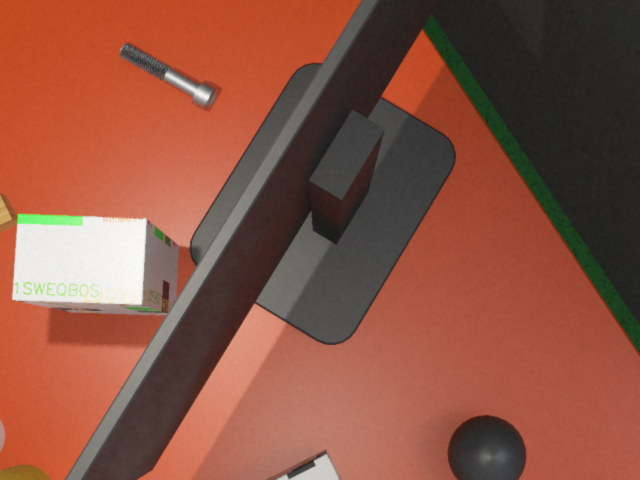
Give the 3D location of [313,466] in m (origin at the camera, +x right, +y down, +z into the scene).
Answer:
(-0.005, 0.188, 0.918)

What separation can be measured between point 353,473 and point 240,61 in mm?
387

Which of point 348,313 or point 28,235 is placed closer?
point 28,235

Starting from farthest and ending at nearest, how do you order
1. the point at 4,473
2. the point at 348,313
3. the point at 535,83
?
the point at 535,83, the point at 348,313, the point at 4,473

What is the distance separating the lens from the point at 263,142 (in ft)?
3.275

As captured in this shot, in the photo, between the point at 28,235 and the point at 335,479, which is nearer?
the point at 28,235

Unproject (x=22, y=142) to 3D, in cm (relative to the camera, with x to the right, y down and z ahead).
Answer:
(-27.2, -8.9, 100.9)

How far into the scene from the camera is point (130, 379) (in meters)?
0.544

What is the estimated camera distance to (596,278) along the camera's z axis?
5.283ft

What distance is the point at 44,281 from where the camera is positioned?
808mm

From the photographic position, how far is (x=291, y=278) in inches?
38.75

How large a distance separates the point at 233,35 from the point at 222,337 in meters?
0.348

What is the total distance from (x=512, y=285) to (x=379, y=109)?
0.199 m

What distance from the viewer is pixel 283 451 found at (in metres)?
0.977

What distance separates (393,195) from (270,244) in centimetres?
27.8

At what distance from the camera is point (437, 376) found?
98.4 centimetres

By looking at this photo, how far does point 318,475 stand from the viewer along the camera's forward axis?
3.009 ft
